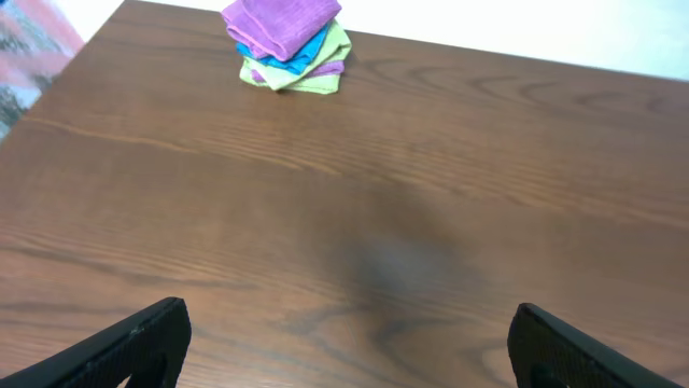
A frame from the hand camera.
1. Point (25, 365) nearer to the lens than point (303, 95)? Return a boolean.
true
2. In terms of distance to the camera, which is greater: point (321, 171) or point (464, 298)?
Between point (321, 171) and point (464, 298), the more distant from the lens is point (321, 171).
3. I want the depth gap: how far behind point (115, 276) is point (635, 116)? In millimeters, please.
From the camera, point (635, 116) is more distant than point (115, 276) by 195 millimetres.
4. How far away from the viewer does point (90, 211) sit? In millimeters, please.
The camera's distance to point (90, 211) comes out to 466 millimetres.
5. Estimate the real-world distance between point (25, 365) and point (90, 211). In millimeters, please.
Point (90, 211) lies at a distance from point (25, 365) of about 186 millimetres.
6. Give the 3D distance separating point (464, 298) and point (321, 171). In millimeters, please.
Point (464, 298) and point (321, 171) sit about 260 millimetres from each other.
